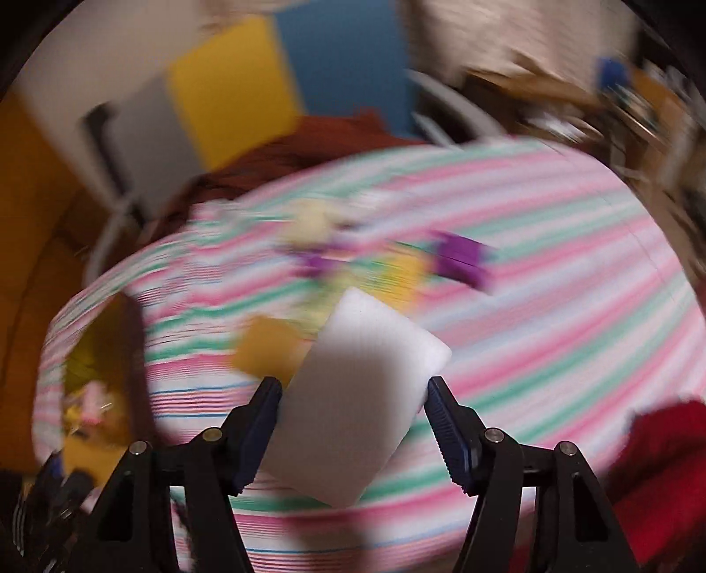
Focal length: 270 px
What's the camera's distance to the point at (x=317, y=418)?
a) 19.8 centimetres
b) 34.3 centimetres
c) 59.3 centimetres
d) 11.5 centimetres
d
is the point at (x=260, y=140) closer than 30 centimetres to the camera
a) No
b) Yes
a
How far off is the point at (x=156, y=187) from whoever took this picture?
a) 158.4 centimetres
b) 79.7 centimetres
b
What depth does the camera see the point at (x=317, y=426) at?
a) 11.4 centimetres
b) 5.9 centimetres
a
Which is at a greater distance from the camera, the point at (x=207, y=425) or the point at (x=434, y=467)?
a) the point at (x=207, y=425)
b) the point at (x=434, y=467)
a
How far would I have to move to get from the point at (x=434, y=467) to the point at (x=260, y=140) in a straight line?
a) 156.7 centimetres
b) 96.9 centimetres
b
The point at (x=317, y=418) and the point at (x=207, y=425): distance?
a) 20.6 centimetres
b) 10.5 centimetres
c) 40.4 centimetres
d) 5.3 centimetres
a
